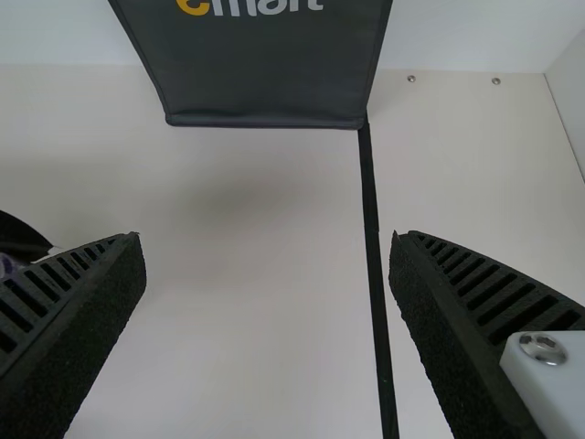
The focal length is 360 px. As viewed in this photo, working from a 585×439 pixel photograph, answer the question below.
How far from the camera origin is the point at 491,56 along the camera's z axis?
21.94 inches

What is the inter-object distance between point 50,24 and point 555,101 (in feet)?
2.526

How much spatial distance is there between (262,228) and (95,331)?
1.254ft

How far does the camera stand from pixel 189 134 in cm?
52.4

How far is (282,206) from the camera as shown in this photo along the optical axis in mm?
478

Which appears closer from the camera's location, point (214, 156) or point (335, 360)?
point (335, 360)

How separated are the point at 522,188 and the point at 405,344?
27.9 centimetres

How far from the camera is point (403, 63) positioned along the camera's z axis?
576mm

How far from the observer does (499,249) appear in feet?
1.499

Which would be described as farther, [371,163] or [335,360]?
[371,163]

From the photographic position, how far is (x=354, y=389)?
0.387m

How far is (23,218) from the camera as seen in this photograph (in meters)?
0.463

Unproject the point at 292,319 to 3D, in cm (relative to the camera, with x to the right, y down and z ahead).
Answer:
(-0.1, 11.7, 41.7)

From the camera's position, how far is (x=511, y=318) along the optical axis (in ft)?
0.238

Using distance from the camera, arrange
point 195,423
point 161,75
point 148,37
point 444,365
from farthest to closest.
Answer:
point 161,75 → point 148,37 → point 195,423 → point 444,365

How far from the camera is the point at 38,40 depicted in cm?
53.8

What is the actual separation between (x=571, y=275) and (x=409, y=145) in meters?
0.264

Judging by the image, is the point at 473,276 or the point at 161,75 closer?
the point at 473,276

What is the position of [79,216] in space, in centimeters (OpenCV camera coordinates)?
(-28.0, -0.4, 46.6)

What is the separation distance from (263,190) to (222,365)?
8.79 inches

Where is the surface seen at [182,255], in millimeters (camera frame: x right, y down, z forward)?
(-138, 45, 447)

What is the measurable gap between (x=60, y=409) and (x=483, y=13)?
619 millimetres

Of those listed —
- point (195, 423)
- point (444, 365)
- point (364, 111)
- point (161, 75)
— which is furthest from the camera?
point (364, 111)
